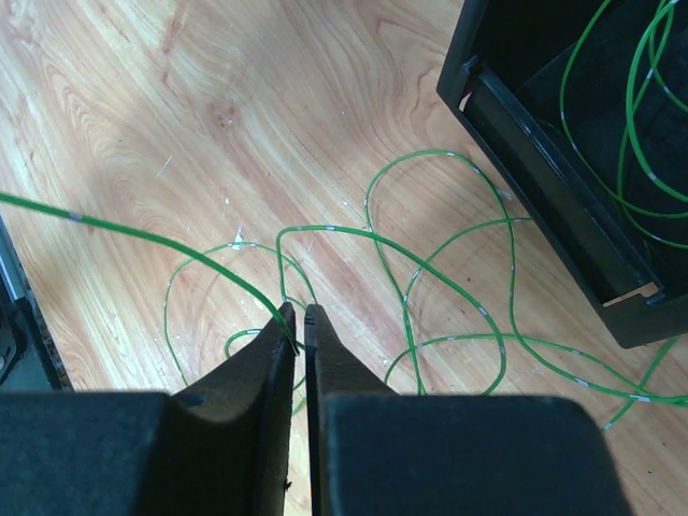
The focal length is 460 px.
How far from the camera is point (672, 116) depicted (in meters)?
0.172

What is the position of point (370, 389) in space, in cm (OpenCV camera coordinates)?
(0.4, 2.2, 7.9)

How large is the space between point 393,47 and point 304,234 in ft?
0.358

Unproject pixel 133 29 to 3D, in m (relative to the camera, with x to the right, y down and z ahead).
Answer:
(-0.166, -0.181, 0.354)

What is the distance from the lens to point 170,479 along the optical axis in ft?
0.118

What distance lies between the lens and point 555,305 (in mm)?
196

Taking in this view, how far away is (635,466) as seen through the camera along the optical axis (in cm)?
18.1

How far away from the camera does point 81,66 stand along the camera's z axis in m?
0.394

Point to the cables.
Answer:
(75, 218)

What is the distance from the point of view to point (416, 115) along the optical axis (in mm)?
229

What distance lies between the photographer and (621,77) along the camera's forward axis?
7.08 inches

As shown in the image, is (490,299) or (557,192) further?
(490,299)

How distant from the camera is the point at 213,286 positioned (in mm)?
302

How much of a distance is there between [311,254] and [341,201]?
3.5cm

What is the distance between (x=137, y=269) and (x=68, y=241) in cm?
10.5

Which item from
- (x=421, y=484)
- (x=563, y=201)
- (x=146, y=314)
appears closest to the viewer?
(x=421, y=484)

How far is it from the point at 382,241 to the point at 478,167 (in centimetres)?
5.9
